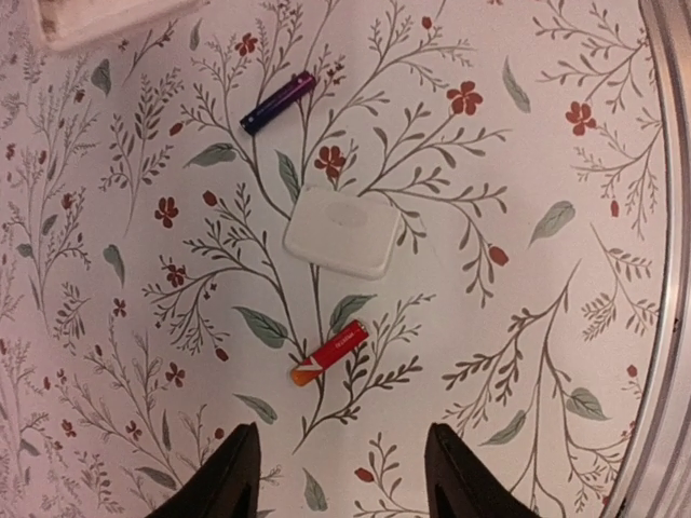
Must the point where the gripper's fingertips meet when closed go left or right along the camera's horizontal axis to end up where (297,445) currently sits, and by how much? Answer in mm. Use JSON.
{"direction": "left", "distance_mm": 24}

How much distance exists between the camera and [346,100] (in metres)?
0.172

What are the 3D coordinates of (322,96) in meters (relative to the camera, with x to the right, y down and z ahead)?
(-0.010, -0.079, 0.174)

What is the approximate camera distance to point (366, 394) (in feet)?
0.565

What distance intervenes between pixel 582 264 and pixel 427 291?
0.080m

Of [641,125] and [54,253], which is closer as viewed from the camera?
[641,125]

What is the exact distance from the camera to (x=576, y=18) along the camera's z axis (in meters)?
0.151

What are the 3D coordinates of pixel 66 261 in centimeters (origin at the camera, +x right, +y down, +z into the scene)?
(-18.9, 0.5, 20.4)

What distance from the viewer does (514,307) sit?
6.32 inches

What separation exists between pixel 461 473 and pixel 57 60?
1.175 ft

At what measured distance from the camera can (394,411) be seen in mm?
170

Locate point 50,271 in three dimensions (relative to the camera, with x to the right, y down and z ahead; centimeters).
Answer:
(-21.0, 1.3, 20.8)

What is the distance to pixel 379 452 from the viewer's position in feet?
0.563

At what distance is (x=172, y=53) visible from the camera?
0.621 feet

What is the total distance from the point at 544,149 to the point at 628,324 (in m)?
0.101

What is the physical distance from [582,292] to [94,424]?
1.040 ft

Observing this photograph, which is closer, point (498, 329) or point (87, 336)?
point (498, 329)

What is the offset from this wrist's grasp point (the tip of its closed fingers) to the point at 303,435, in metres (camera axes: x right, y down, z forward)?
(-0.021, 0.043, 0.085)

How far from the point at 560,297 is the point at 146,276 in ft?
0.727

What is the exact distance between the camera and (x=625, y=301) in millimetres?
150

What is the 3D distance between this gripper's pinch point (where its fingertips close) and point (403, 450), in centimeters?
9.6

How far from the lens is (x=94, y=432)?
0.204 meters

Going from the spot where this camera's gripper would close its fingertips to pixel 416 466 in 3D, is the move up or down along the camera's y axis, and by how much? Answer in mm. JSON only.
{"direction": "down", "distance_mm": 59}

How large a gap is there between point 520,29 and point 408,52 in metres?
0.065

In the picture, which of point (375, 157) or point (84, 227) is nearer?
point (375, 157)
